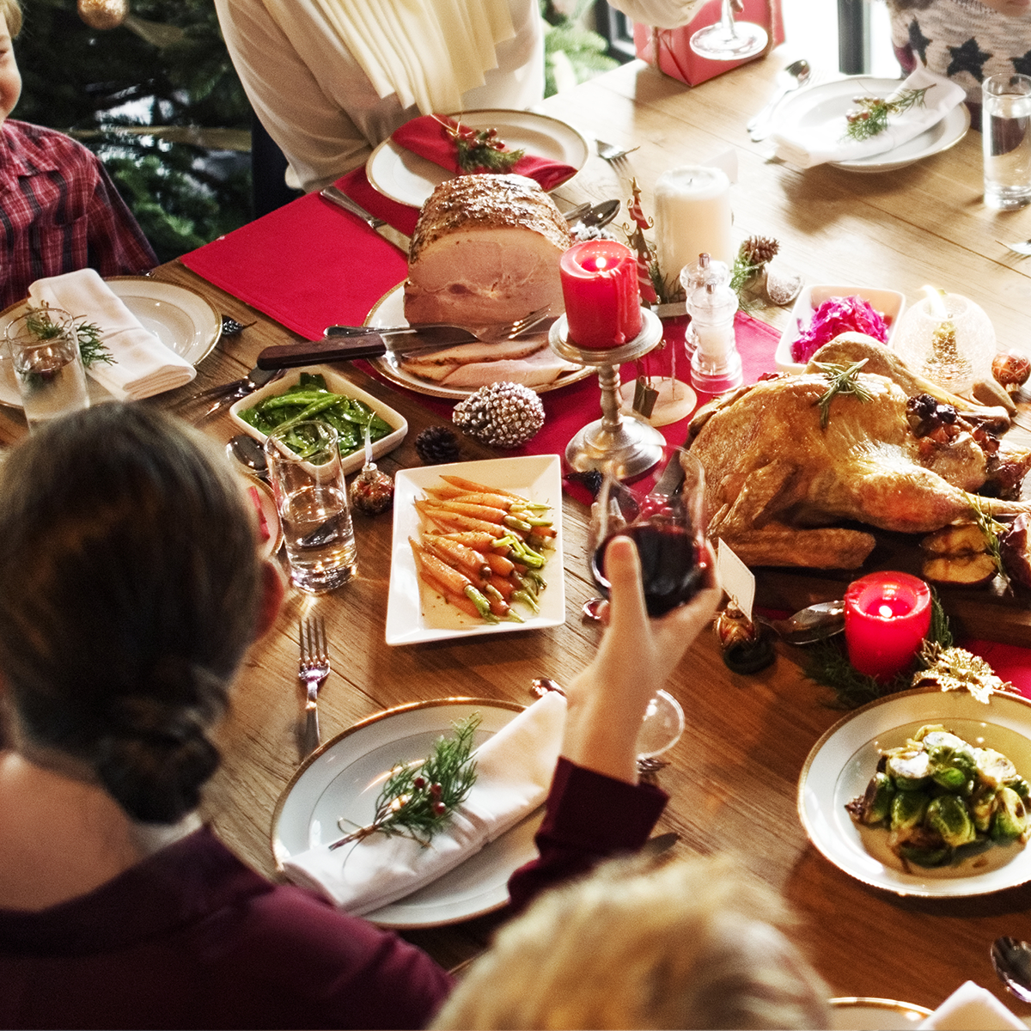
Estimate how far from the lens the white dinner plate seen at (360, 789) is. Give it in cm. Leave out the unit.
143.9

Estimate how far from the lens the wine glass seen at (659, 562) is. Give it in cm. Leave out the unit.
136.5

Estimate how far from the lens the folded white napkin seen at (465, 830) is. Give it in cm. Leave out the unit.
136.9

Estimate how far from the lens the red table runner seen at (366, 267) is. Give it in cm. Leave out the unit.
208.8

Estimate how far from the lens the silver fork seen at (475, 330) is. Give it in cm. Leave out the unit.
191.4

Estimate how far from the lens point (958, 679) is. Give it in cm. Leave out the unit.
140.3

